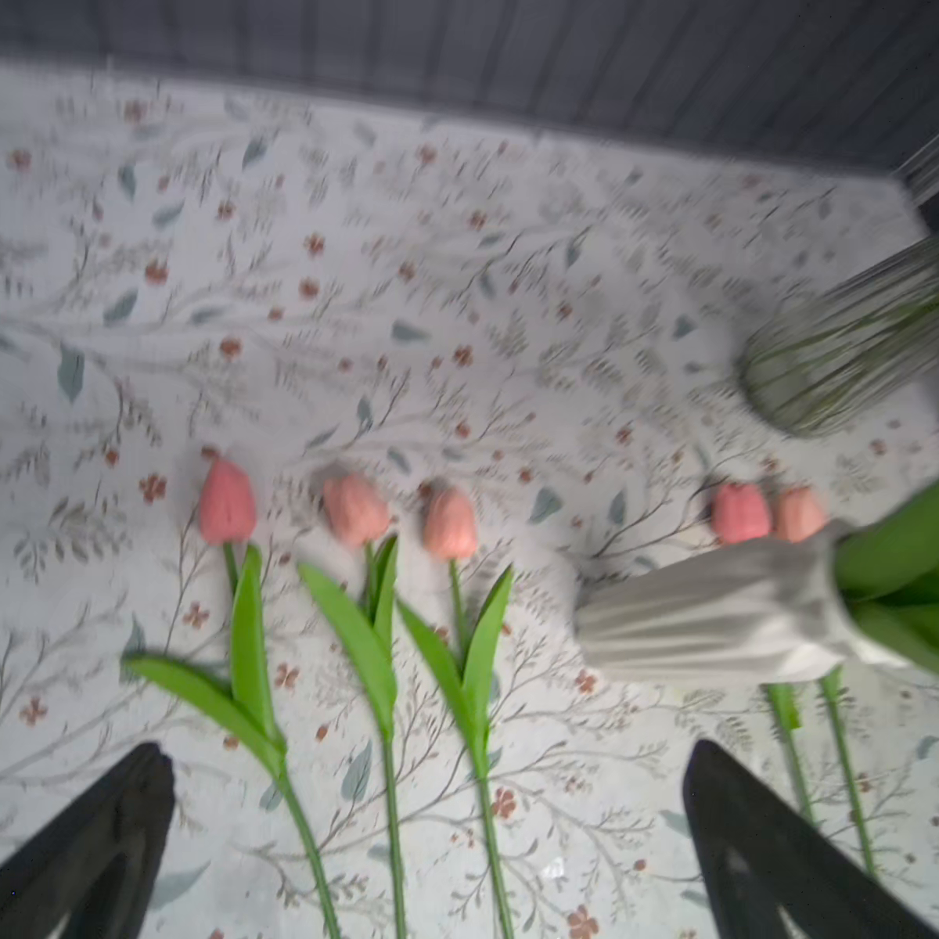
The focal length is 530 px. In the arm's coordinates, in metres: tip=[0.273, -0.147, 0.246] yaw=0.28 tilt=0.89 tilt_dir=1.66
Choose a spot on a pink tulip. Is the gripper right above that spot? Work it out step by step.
Pink tulip: pixel (357, 510)
Spot straight below the gripper: (332, 725)
Error right in the picture ≈ 0.006 m
Error up in the picture ≈ 0.112 m
Picture right, in the arm's axes = (cos(yaw), sin(yaw)) = (cos(0.28), sin(0.28)) = (0.961, 0.276)
Picture up, in the arm's axes = (-sin(yaw), cos(yaw)) = (-0.276, 0.961)
Move = error right × picture right + error up × picture up = 0.006 × (0.961, 0.276) + 0.112 × (-0.276, 0.961) = (-0.025, 0.109) m
Target = tip + move = (0.273, -0.147) + (-0.025, 0.109) = (0.248, -0.038) m
Distance to move = √((-0.025)² + 0.109²) = 0.112 m
Lined up (within 0.02 m)? 0.112 ≥ 0.02, so no
